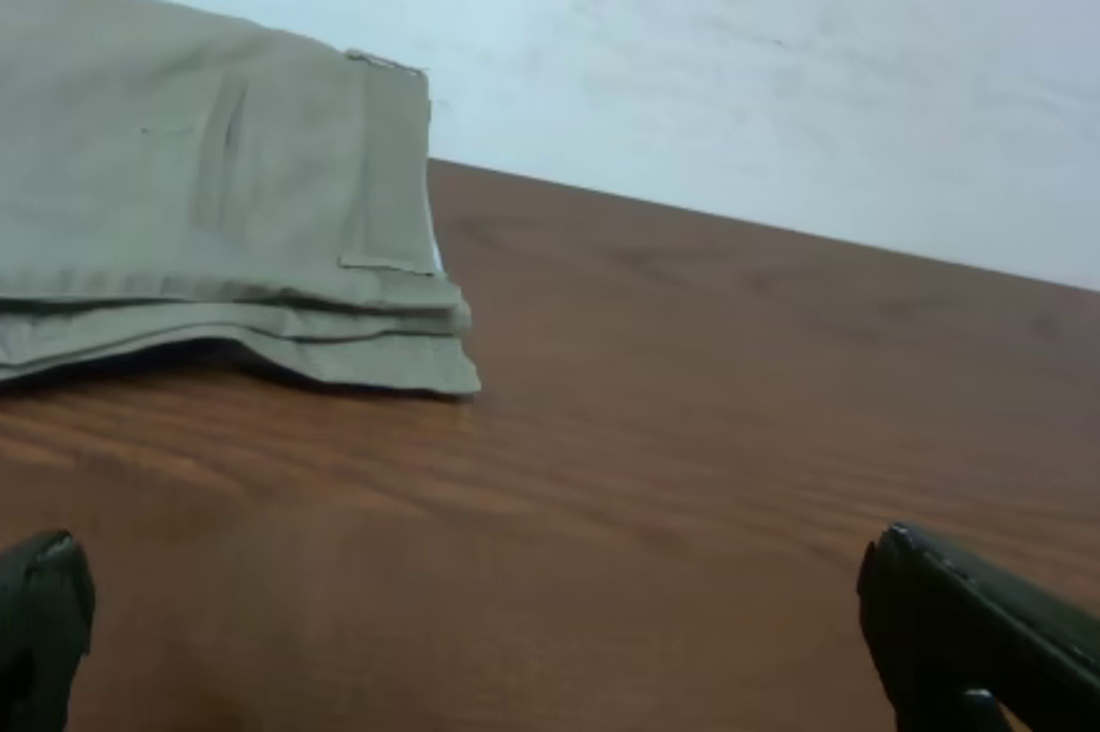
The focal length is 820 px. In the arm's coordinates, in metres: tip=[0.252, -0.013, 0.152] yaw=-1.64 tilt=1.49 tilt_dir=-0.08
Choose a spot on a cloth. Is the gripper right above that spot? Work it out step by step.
Cloth: pixel (114, 176)
Where the gripper would land: below the image
Error right in the image ~ -0.135 m
Error up in the image ~ 0.248 m
Image right, in the arm's axes = (cos(yaw), sin(yaw)) = (cos(-1.64), sin(-1.64)) = (-0.069, -0.998)
Image up, in the arm's axes = (-sin(yaw), cos(yaw)) = (0.998, -0.069)
Move = error right * image right + error up * image up = -0.135 * (-0.069, -0.998) + 0.248 * (0.998, -0.069) = (0.257, 0.118) m
Target = tip + move = (0.252, -0.013) + (0.257, 0.118) = (0.509, 0.105) m
Distance to move = sqrt(0.257**2 + 0.118**2) = 0.283 m
Lined up (within 0.02 m)? 0.283 >= 0.02, so no
